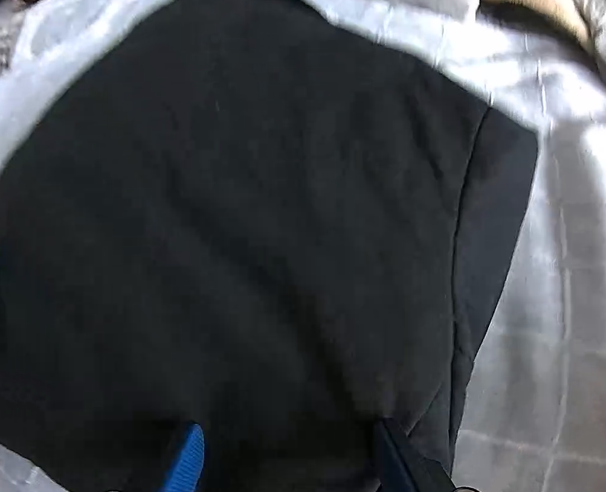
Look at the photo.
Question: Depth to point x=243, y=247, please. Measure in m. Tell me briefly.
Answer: Relative to the camera, point x=243, y=247 sits at a depth of 0.141 meters.

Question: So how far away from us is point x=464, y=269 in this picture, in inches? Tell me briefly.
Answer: Relative to the camera, point x=464, y=269 sits at a depth of 6.0 inches.

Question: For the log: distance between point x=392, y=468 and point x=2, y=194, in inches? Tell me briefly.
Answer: The segment joining point x=392, y=468 and point x=2, y=194 has a length of 9.1 inches.

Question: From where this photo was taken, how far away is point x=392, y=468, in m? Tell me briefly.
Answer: The distance between the lens and point x=392, y=468 is 0.089 meters.

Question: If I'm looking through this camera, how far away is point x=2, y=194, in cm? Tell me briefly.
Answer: Point x=2, y=194 sits 16.3 centimeters from the camera.

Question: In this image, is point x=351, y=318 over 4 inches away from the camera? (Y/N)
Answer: Y

